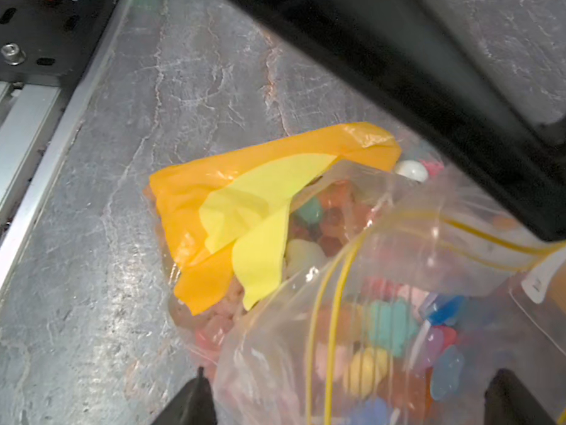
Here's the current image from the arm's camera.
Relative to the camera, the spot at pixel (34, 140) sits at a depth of 26.3 centimeters.
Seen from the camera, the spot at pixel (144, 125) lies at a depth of 26.9 centimeters.
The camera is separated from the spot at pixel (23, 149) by 26.1 centimeters.
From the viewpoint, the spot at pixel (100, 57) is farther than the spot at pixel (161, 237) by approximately 6.0 centimeters.
